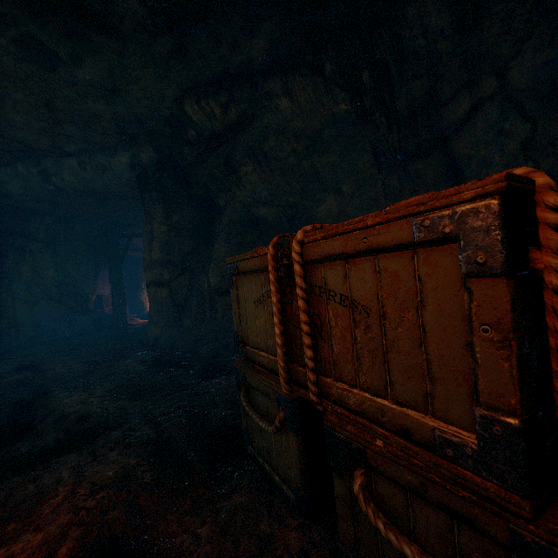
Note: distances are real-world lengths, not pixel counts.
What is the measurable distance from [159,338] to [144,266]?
1.92 m

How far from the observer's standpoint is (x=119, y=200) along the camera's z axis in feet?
29.5

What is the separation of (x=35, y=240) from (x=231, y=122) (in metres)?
8.67

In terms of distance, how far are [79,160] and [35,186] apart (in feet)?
5.73

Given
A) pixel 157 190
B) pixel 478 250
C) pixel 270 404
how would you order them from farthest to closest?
1. pixel 157 190
2. pixel 270 404
3. pixel 478 250

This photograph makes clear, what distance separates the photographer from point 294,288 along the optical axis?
1609mm

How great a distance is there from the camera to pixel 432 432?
93cm

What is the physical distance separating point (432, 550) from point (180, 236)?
23.7 feet

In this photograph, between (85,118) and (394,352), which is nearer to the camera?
(394,352)

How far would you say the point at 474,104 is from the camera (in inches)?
159

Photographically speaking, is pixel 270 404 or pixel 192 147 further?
pixel 192 147

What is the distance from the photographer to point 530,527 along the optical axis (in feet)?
2.43

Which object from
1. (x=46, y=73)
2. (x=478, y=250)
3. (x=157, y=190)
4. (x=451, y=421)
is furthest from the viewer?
(x=157, y=190)

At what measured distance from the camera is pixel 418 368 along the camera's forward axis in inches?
38.6

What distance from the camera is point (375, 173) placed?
5.43m

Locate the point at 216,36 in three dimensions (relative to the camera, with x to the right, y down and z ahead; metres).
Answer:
(-0.91, -3.56, 4.09)

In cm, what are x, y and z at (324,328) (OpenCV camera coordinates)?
(23, 25, 140)

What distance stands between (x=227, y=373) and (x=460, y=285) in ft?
14.6

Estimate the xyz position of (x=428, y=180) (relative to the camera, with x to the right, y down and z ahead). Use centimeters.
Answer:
(254, -166, 473)

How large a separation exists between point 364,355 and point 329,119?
5.18m

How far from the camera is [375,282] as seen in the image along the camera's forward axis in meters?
1.11

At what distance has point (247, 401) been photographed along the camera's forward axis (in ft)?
7.49
